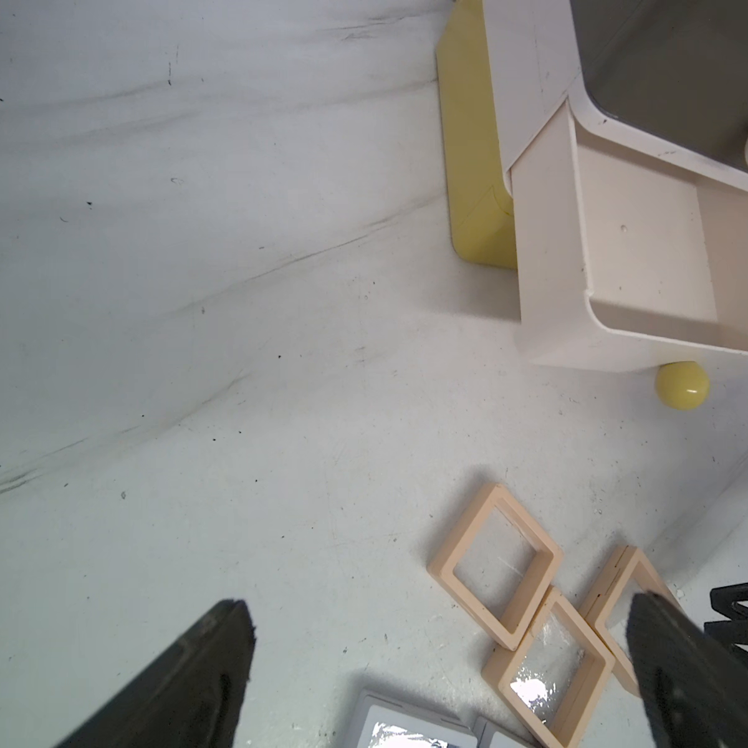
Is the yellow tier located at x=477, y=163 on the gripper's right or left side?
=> right
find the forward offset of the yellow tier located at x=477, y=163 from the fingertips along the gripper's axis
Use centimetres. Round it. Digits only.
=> 26
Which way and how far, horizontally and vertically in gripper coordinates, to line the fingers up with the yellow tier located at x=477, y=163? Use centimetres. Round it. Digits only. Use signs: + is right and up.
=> [4, 8]
